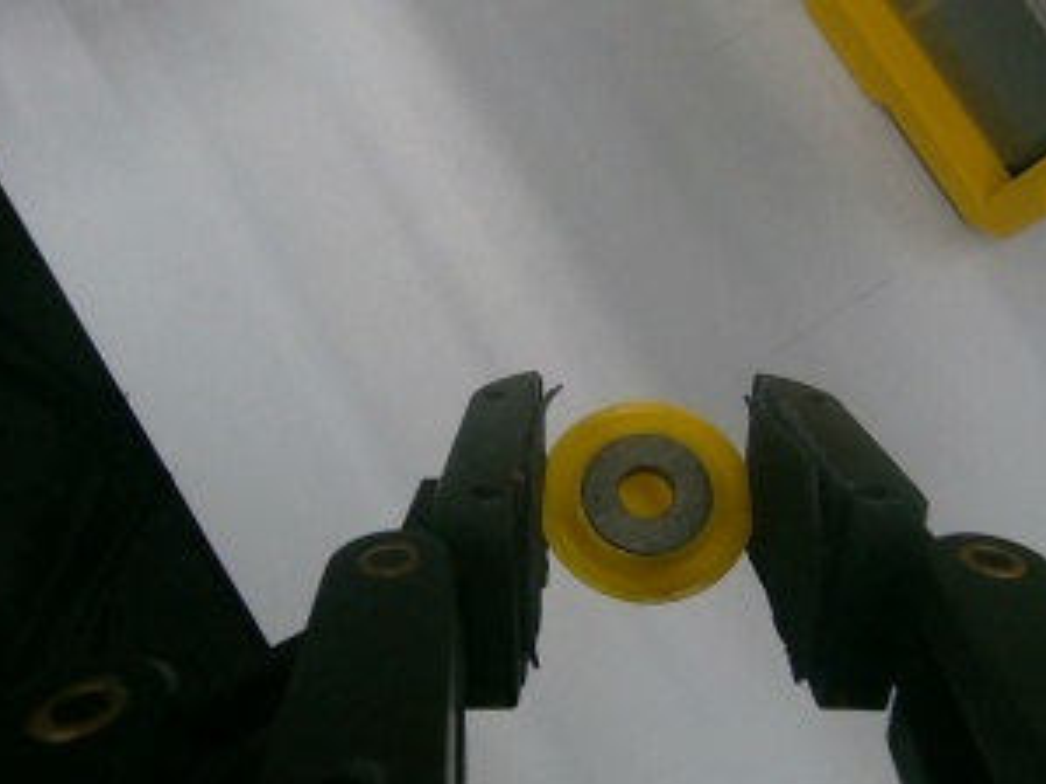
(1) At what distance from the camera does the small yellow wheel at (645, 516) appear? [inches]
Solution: 3.8 in
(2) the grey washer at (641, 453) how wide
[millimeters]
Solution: 16 mm
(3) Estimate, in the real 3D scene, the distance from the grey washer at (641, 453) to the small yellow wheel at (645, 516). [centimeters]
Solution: 0.8 cm
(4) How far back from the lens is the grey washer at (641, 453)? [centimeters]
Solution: 9.5 cm
